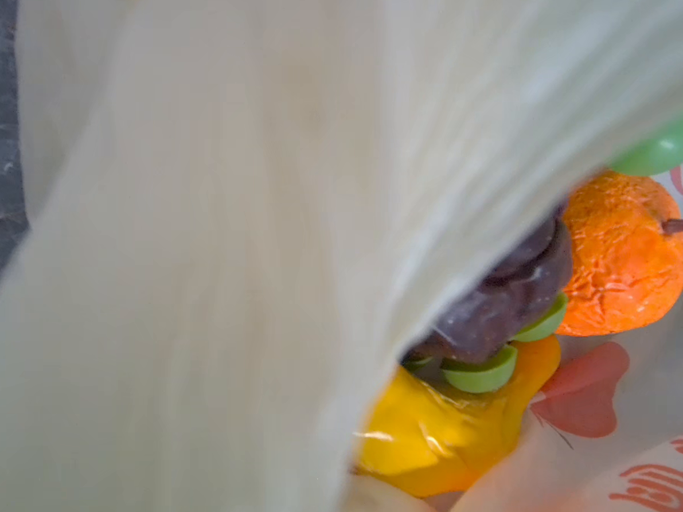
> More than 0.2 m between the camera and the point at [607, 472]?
Nope
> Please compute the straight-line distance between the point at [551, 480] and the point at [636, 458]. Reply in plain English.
roughly 0.029 m
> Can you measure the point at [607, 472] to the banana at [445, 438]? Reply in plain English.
Somewhere around 0.045 m.
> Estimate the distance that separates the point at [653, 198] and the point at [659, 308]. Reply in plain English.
Close to 0.030 m.
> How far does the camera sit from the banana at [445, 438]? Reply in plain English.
0.098 m.
